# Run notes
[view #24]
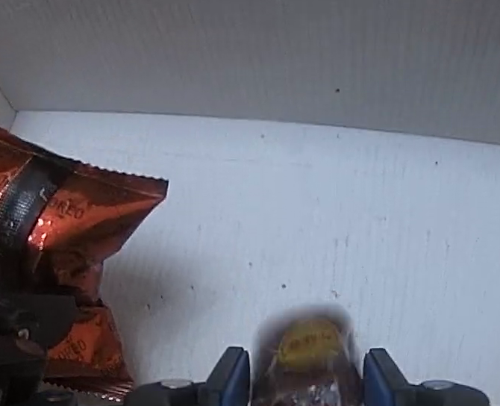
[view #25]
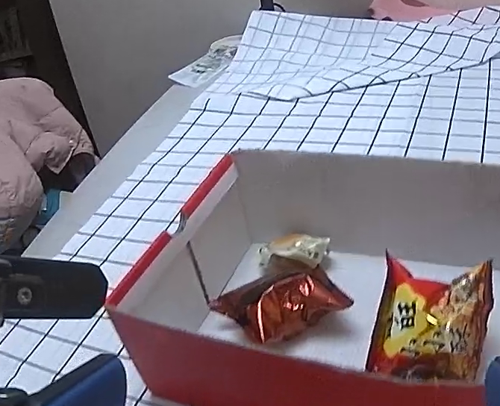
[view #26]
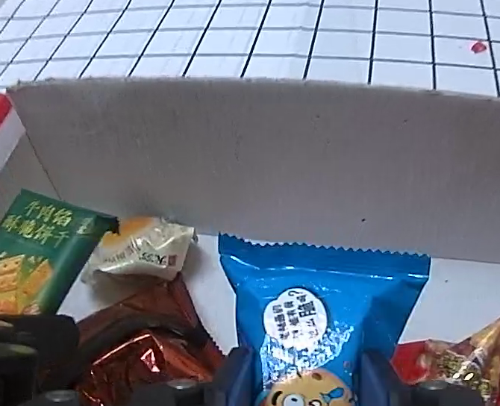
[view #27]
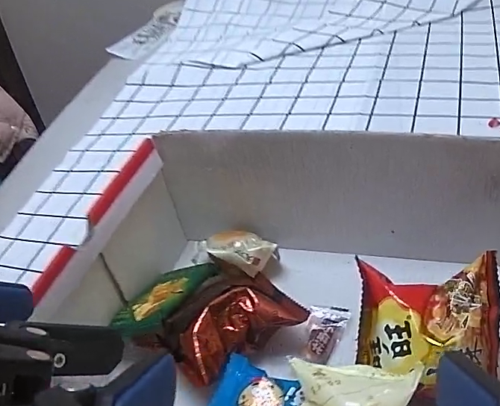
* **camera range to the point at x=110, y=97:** 30.3 inches
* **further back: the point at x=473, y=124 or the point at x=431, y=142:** the point at x=473, y=124
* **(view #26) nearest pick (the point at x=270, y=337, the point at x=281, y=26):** the point at x=270, y=337
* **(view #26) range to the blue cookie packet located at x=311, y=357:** 5.4 inches
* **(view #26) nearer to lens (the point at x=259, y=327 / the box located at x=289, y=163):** the point at x=259, y=327
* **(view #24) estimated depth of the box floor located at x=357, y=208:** 9.3 inches
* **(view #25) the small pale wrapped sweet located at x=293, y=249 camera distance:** 19.8 inches
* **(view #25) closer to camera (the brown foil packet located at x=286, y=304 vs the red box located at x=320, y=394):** the red box
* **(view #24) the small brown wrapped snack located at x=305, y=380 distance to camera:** 5.1 inches
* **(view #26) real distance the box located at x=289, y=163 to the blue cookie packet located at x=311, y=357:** 5.4 inches
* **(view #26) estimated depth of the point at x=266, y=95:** 9.2 inches
